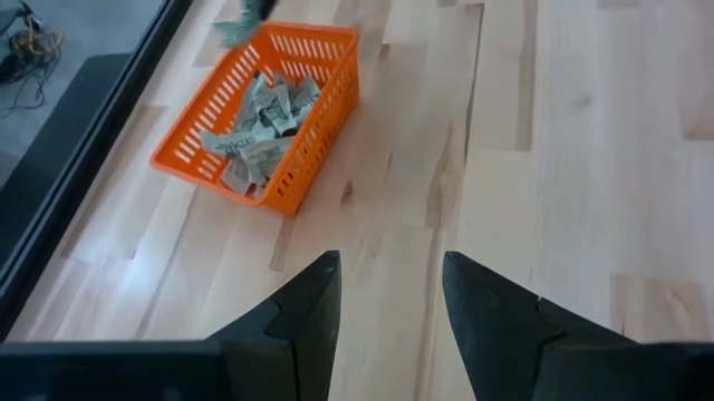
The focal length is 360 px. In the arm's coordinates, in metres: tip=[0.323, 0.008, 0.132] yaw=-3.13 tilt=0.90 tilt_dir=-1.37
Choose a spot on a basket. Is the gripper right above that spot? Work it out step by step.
Basket: pixel (296, 49)
Spot straight below the gripper: (425, 340)
Offset right in the picture ≈ -0.084 m
Offset up in the picture ≈ 0.229 m
Picture right, in the arm's axes = (cos(yaw), sin(yaw)) = (cos(-3.13), sin(-3.13)) = (-1.000, -0.012)
Picture up, in the arm's axes = (-sin(yaw), cos(yaw)) = (0.012, -1.000)
Move = offset right · picture right + offset up · picture up = -0.084 · (-1.000, -0.012) + 0.229 · (0.012, -1.000) = (0.087, -0.228) m
Goal = tip + move = (0.323, 0.008) + (0.087, -0.228) = (0.410, -0.220) m
Length of the move = √(0.087² + (-0.228)²) = 0.244 m
Lined up (within 0.02 m)? 0.244 ≥ 0.02, so no
